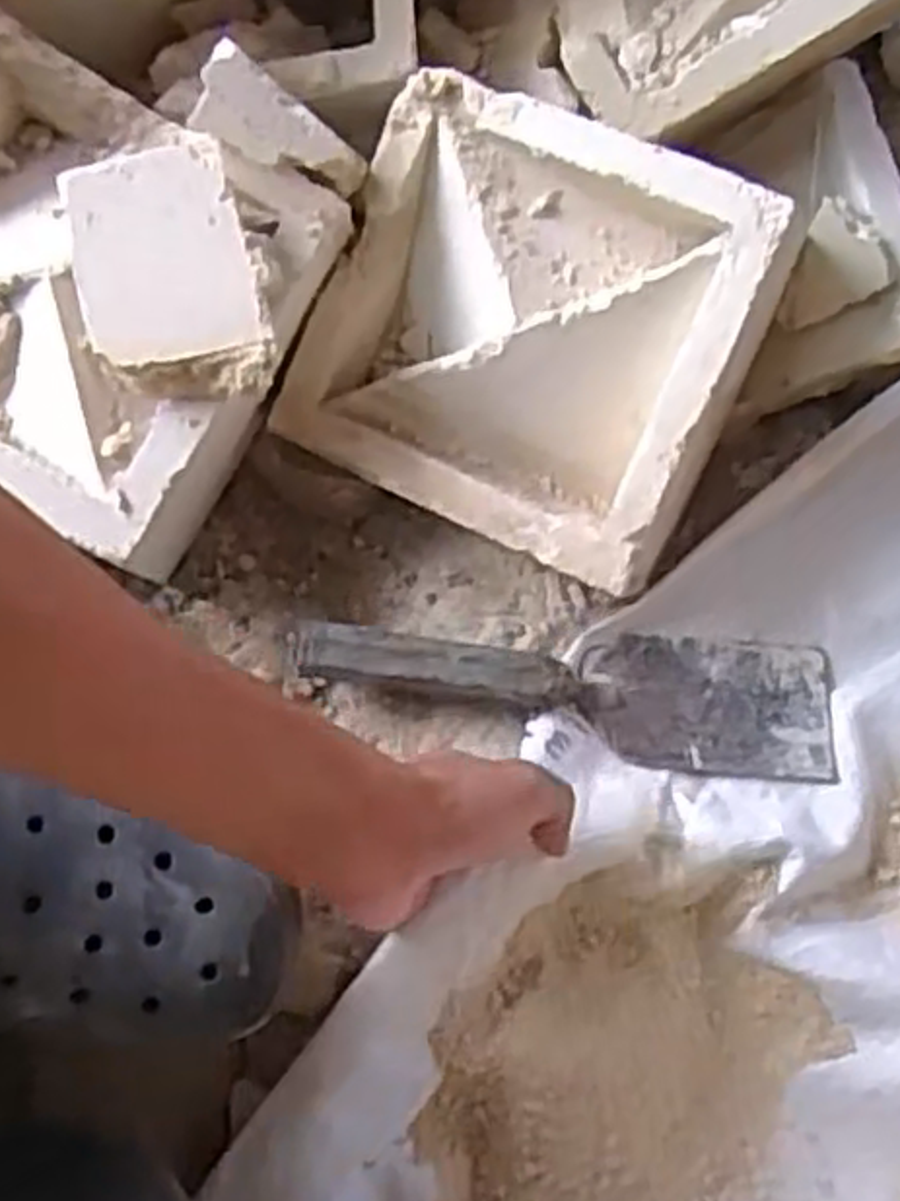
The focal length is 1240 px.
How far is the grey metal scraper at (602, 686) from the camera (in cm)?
61.2
